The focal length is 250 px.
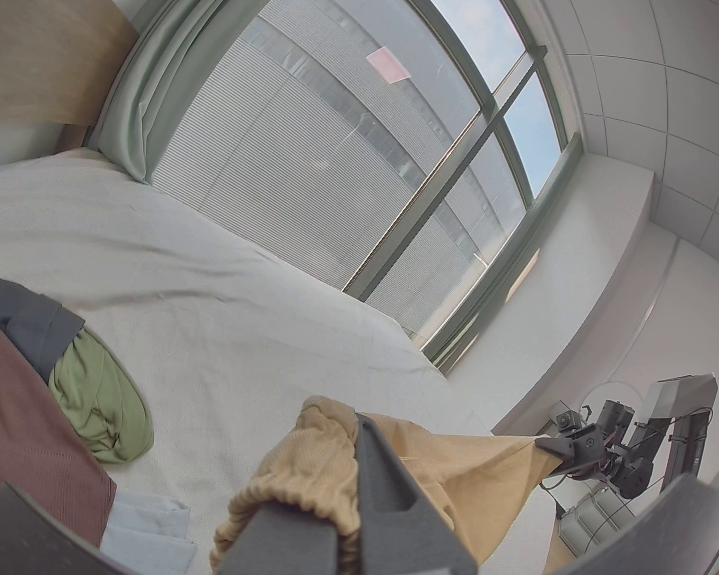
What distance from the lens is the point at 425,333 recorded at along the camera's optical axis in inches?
83.99

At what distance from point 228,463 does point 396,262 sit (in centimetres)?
147.5

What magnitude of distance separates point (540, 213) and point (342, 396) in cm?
231.8

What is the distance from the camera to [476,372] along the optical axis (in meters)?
1.960

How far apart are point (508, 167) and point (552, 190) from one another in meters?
0.545

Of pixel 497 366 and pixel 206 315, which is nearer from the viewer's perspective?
pixel 206 315

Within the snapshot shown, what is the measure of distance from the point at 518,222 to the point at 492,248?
0.395 m

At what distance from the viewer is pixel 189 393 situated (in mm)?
271

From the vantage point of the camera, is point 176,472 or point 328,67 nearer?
point 176,472

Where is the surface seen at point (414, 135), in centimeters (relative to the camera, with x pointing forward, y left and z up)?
(133.7, -34.3, 91.3)

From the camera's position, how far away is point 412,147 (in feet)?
4.496

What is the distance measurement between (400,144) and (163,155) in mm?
1224

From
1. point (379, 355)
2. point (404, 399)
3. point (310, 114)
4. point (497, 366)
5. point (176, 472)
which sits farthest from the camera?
point (497, 366)

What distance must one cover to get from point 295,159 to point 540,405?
2877 millimetres

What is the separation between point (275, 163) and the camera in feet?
3.514

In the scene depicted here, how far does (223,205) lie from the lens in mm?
1034

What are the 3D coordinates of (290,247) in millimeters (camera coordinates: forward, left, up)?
(1309, 376, 222)

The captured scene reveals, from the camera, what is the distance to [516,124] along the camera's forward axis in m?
1.550

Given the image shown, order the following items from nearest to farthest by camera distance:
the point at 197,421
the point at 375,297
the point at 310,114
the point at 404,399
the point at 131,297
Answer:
1. the point at 197,421
2. the point at 131,297
3. the point at 404,399
4. the point at 310,114
5. the point at 375,297

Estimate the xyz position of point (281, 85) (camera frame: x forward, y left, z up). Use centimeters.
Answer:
(90.4, 34.3, 93.6)

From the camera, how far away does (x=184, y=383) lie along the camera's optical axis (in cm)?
27.7

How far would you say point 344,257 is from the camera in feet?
5.006

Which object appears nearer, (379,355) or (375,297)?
(379,355)
